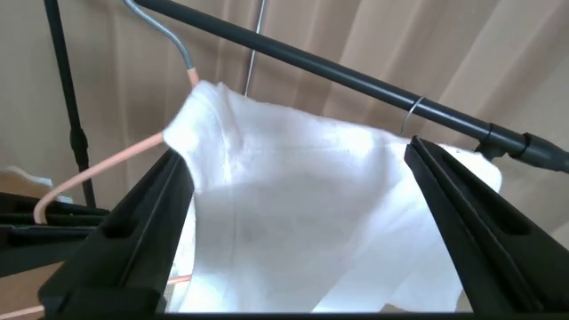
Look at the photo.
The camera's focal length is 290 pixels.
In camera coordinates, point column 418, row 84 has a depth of 24.2 in.
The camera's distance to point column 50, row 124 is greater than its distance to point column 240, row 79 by 15.4 in.
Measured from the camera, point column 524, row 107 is 22.5 in away.
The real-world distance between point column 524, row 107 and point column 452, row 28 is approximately 8.6 in.
